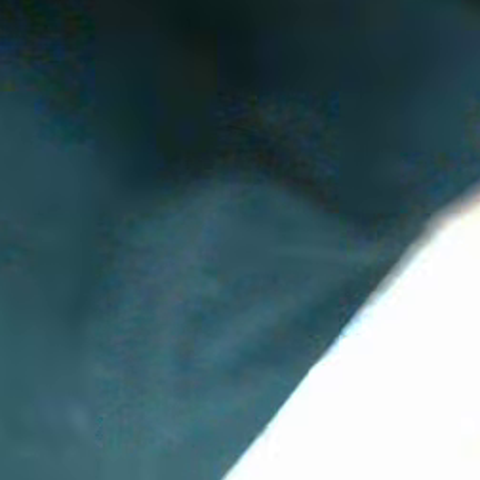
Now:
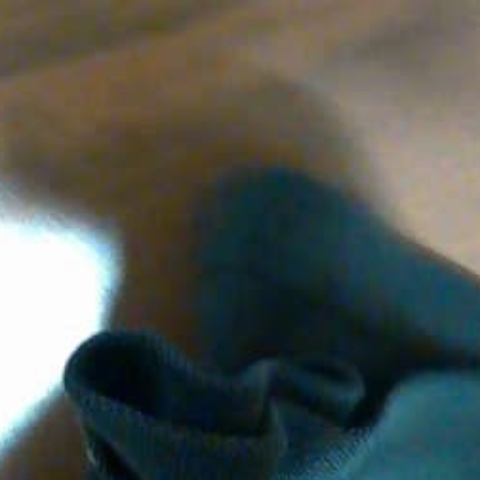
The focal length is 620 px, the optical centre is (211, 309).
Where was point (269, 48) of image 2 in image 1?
out of view
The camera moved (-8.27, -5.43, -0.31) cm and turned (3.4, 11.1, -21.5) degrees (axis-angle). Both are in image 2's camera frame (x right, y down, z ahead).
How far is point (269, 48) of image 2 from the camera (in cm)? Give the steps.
In image 1: out of view, so can't triangulate
Depth ≈ 11.8 cm
